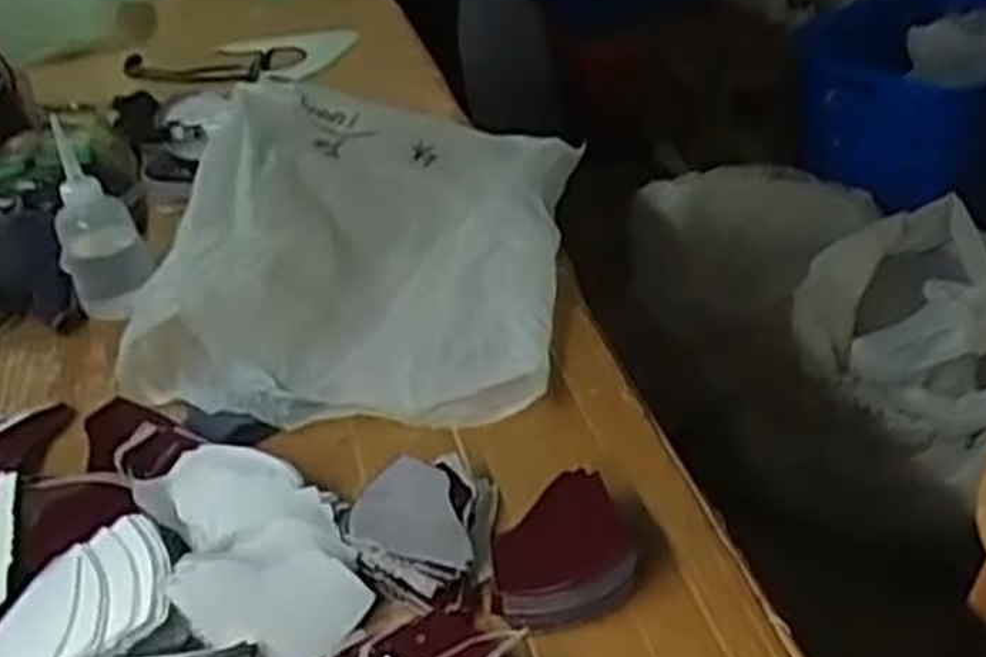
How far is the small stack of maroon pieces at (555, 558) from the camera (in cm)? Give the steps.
Opposite edges: (567, 470), (566, 625)
True span ≈ 9.4 cm
Apparent span = sqrt((567 - 566)^2 + (625 - 470)^2) = 155 px
Focal length ≈ 1070 px
Distance from the camera = focal length * true span / apparent span = 1070 * 9.4 / 155 = 64.9 cm
